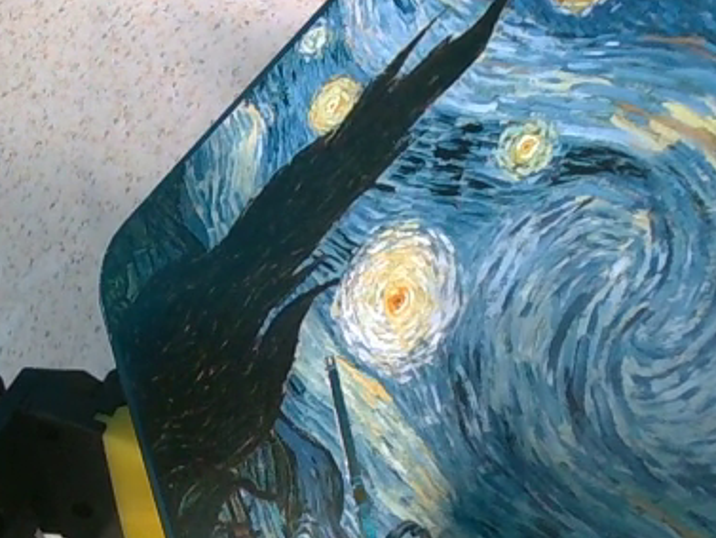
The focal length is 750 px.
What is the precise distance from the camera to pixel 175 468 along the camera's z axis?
0.13 m

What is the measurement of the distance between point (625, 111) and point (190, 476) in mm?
92

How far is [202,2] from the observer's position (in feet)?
1.01

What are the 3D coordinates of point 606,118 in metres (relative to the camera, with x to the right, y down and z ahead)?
(0.034, -0.020, 0.101)

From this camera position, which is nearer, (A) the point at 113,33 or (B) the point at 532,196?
(B) the point at 532,196

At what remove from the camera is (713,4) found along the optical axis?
0.10m

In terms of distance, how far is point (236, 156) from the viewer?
0.15 metres

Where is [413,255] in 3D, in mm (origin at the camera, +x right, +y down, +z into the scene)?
(8, -2, 114)

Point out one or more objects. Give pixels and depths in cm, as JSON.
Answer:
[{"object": "key", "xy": [348, 445], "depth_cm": 11.2}]

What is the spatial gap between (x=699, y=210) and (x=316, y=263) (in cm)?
6.1

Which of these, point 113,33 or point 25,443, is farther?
point 113,33

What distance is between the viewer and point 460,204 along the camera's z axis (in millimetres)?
111

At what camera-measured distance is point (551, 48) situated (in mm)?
109

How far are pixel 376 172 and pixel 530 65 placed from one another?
2.9 centimetres

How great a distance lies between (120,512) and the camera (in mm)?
180

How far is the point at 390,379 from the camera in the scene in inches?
4.35

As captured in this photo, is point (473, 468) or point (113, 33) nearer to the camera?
point (473, 468)

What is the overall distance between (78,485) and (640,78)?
0.15 metres
